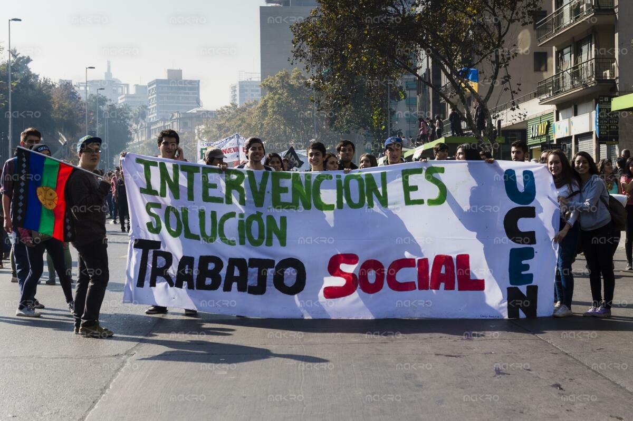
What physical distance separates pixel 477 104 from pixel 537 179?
1991cm

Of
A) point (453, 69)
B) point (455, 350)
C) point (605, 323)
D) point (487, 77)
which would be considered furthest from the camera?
point (487, 77)

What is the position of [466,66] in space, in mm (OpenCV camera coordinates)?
(5325, -5146, 28047)

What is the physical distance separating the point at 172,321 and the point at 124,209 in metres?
16.9

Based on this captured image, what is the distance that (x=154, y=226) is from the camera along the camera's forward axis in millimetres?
8000

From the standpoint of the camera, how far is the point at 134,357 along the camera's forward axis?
20.2 feet

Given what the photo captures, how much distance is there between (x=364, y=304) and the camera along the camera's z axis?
25.3 feet

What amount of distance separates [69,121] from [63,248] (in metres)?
71.9

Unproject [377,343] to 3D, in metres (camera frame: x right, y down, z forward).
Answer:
(0.51, 1.11, 6.58)

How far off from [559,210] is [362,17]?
17.2m

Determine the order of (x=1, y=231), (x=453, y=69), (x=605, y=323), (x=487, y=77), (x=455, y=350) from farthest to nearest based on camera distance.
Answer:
(x=487, y=77), (x=453, y=69), (x=1, y=231), (x=605, y=323), (x=455, y=350)

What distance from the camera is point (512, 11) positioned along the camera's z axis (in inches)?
933

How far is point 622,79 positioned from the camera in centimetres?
2756

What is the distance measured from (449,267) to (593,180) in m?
1.70

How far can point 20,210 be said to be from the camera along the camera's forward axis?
756cm

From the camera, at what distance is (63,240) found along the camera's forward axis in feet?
23.6

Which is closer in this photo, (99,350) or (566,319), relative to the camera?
(99,350)

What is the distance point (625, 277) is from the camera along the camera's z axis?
11.4 metres

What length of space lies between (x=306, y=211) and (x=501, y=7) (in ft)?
69.0

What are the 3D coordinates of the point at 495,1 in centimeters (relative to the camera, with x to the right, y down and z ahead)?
(543, -637, 2397)

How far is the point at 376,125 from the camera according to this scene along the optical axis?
27.9m

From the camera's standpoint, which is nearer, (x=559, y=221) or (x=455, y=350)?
(x=455, y=350)

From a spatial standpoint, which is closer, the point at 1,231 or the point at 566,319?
the point at 566,319
